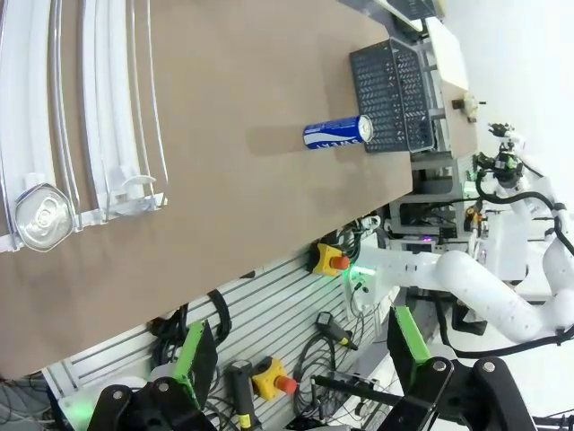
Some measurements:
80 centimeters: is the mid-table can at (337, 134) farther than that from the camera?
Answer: no
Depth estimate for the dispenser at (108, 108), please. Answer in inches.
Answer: Looks like 13.7 inches.
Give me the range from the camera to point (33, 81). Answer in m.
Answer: About 0.265 meters from the camera.
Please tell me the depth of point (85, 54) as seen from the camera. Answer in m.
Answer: I'd say 0.311 meters.
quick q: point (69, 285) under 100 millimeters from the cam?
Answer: no
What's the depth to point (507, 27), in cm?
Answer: Somewhere near 254.2 centimeters.
